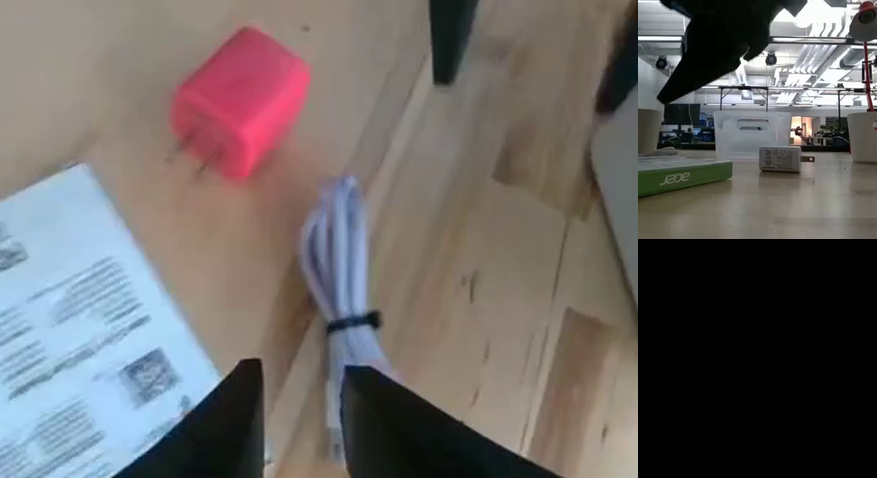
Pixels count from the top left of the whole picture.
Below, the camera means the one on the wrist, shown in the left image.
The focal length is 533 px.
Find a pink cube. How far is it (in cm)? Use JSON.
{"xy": [240, 100], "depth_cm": 17.2}
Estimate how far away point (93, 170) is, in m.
0.19
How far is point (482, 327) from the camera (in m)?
0.19
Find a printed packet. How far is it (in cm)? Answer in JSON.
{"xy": [28, 344], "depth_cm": 15.3}
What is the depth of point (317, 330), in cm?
18.3
